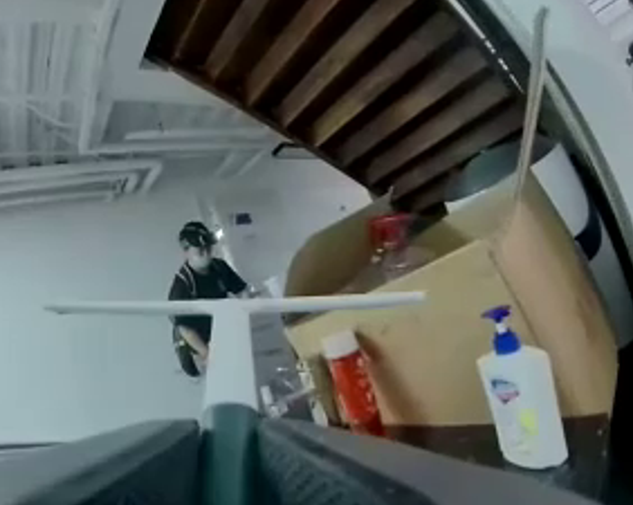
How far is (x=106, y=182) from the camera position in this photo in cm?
242.1

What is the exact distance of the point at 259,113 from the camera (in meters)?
2.12

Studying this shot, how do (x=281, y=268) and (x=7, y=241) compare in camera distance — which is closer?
(x=7, y=241)

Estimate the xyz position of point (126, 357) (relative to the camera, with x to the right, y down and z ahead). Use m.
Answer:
(-1.385, 0.813, 2.200)

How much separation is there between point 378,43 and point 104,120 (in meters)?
1.75

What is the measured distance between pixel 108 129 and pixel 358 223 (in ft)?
7.48

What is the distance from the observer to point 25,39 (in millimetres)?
1198

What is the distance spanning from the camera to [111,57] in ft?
4.67

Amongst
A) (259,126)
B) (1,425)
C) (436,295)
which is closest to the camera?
(436,295)

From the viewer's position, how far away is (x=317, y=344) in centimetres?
71.5

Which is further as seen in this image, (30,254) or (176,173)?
(176,173)

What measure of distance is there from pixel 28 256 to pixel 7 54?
4.855 ft

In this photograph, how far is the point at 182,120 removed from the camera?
260.7 cm

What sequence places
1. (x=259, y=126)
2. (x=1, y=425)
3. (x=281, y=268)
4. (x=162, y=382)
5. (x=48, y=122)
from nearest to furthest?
(x=1, y=425) < (x=48, y=122) < (x=162, y=382) < (x=259, y=126) < (x=281, y=268)

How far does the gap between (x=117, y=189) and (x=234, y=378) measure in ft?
9.70

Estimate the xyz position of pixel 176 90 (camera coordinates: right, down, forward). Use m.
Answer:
(-0.872, -1.076, 1.954)

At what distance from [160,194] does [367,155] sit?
6.128 feet

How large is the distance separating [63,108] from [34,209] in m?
0.91

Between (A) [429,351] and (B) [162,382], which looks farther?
(B) [162,382]

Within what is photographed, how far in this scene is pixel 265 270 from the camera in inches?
132.43

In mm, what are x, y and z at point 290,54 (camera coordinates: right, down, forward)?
(-101, -1106, 1759)

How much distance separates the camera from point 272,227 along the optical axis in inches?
143.64

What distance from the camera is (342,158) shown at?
254.3cm
